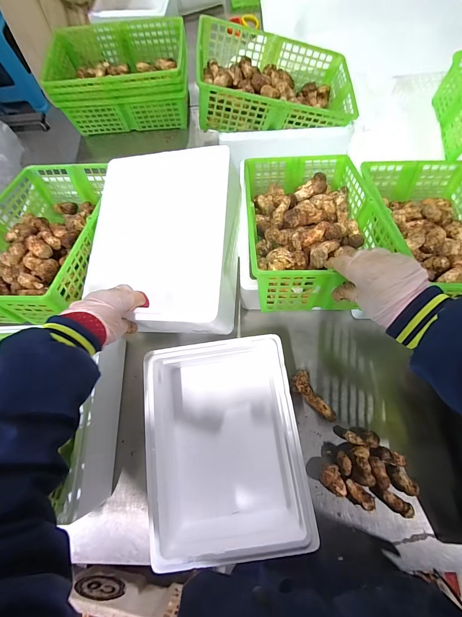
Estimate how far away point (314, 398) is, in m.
0.516
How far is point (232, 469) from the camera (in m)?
0.418
